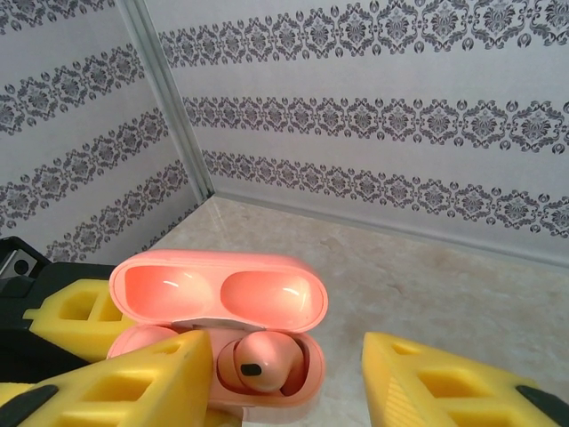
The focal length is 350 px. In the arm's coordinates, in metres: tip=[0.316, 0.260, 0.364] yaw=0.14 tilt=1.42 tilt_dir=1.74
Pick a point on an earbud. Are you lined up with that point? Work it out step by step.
Earbud: pixel (263, 362)
Where the gripper would land if lowered straight down: (287, 349)
Error right in the picture ≈ -0.005 m
Error up in the picture ≈ -0.006 m
Picture right, in the arm's axes = (cos(yaw), sin(yaw)) = (cos(0.14), sin(0.14)) = (0.990, 0.140)
Picture up, in the arm's axes = (-sin(yaw), cos(yaw)) = (-0.140, 0.990)
Move = error right × picture right + error up × picture up = -0.005 × (0.990, 0.140) + (-0.006) × (-0.140, 0.990) = (-0.004, -0.007) m
New position = tip + move = (0.316, 0.260) + (-0.004, -0.007) = (0.312, 0.253) m
Length of the move = √((-0.004)² + (-0.007)²) = 0.008 m
Lined up (within 0.02 m)? 0.008 < 0.02, so yes
